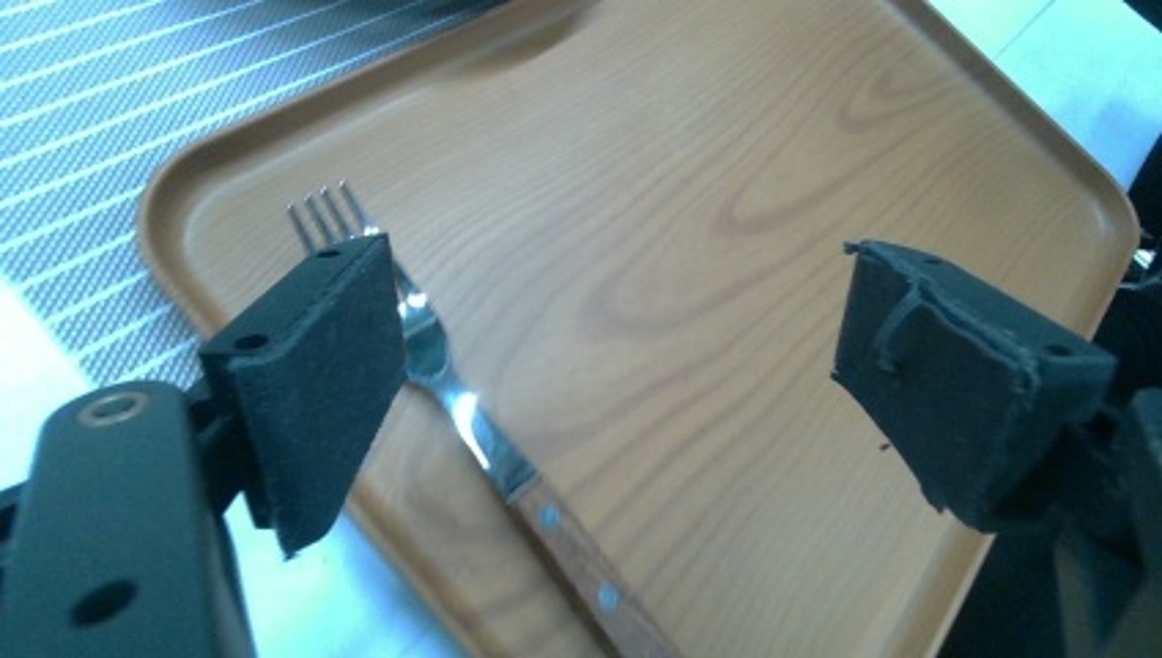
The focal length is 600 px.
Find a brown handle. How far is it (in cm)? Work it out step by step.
Pixel: (582, 568)
Edge pixels: (574, 591), (609, 565)
Apparent span = √((609 - 574)² + (591 - 565)²) = 44 px
Actual span ≈ 1.2 cm
Depth = focal length · actual span / apparent span = 600 · 1.2 / 44 = 16.4 cm
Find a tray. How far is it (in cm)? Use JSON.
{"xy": [623, 160], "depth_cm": 23.2}
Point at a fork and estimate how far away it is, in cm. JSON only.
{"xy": [332, 223], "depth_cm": 18.8}
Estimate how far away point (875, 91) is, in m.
0.30
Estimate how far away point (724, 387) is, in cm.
20.8
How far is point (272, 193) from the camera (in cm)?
18.6
